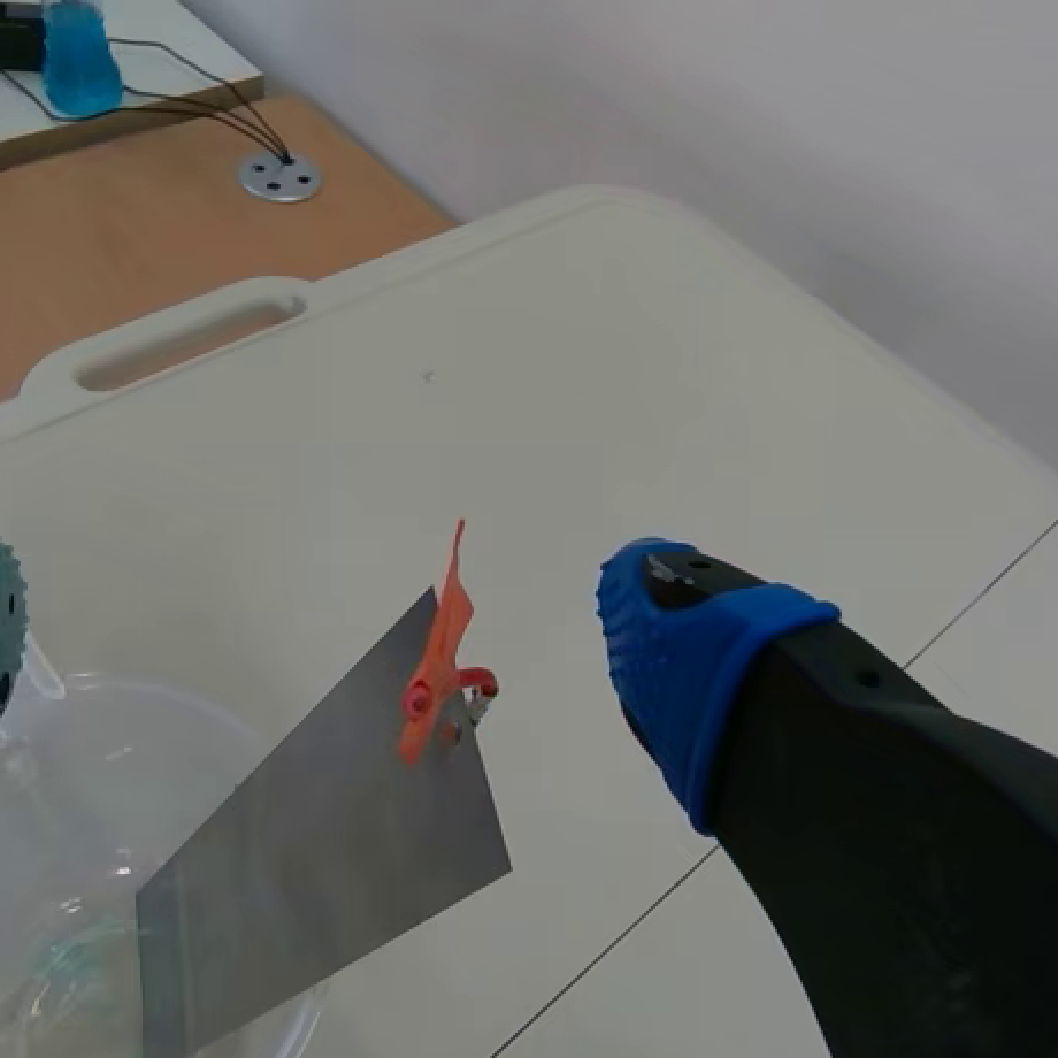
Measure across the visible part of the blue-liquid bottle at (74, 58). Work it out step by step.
Real span ≈ 5.8 cm
Opposite edges: (44, 58), (113, 58)
Span in pixels = 113 - 44 = 69 px
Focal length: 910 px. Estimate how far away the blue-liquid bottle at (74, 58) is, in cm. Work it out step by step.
Depth = focal length * real span / span in pixels = 910 * 5.8 / 69 = 76.5 cm
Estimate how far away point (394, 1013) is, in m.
0.233
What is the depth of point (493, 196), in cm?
74.6
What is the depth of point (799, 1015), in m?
0.244
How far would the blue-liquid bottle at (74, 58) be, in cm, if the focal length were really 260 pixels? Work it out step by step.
Depth = focal length * real span / span in pixels = 260 * 5.8 / 69 = 21.9 cm
